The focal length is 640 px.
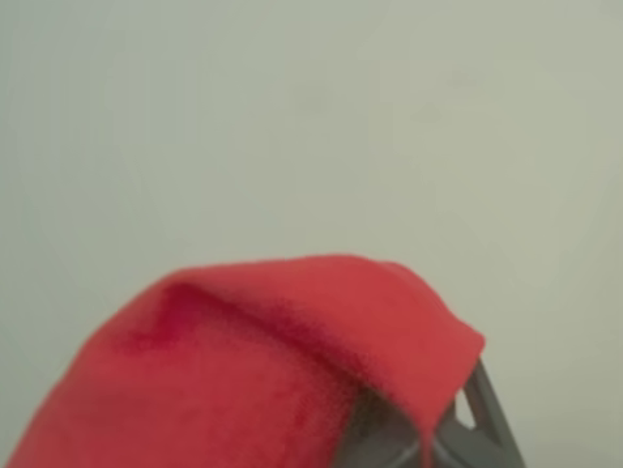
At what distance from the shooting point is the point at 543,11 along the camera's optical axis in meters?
0.554

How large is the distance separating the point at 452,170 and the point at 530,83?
10.5 cm

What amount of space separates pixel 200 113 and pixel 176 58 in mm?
49

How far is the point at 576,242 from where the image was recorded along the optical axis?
1.950 ft

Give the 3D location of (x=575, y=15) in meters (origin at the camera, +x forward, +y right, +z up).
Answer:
(0.549, 0.229, 0.192)

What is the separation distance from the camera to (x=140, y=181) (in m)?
0.665

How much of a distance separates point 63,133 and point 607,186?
20.12 inches

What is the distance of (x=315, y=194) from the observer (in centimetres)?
63.5

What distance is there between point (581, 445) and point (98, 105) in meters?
0.592

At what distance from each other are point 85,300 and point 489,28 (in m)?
0.473

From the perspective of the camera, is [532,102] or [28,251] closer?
[532,102]

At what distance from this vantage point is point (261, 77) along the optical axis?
620 mm

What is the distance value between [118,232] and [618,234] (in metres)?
0.488

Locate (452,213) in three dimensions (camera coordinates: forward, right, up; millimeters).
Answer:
(614, 137, 21)

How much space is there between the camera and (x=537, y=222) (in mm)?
598

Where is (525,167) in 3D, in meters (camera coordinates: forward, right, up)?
(0.589, 0.202, 0.065)

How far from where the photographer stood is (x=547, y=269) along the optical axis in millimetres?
606

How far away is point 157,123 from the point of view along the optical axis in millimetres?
649

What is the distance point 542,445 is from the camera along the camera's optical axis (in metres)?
0.648

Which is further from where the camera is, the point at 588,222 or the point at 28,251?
the point at 28,251
